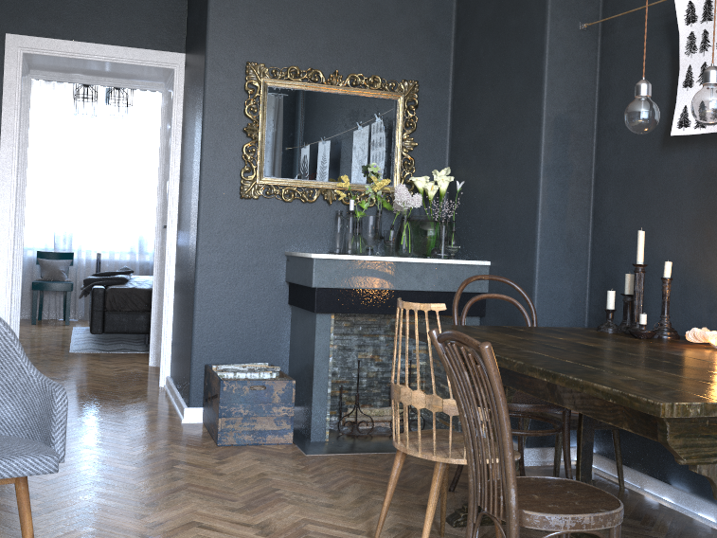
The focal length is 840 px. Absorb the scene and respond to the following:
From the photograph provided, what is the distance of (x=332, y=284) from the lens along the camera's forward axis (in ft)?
14.1

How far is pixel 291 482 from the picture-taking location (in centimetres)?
360

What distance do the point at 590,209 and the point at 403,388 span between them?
189cm

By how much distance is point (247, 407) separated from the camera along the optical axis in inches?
165

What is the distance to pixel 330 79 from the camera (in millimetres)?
4823

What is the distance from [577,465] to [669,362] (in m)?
1.01

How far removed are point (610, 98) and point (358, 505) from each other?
225 centimetres

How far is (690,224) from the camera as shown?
349 centimetres

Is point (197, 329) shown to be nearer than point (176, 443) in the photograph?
No

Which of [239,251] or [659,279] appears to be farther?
[239,251]

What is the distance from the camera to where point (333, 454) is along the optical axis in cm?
411

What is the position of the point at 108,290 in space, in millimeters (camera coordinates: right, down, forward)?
(-2211, 188, 7421)

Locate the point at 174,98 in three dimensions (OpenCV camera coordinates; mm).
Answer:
(-1254, -1167, 5693)

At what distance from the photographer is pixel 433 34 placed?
505cm

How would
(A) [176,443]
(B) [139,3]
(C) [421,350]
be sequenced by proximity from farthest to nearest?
(B) [139,3]
(C) [421,350]
(A) [176,443]

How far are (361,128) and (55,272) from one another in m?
5.78

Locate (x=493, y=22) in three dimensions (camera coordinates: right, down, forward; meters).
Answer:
(0.75, -1.36, 4.60)

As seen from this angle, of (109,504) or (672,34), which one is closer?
(109,504)

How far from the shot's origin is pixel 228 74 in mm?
4682

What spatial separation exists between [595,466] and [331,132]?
2310mm

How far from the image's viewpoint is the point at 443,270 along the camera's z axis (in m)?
4.47

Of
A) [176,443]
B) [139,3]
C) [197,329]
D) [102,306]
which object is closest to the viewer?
[176,443]

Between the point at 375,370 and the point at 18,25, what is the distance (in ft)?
10.5
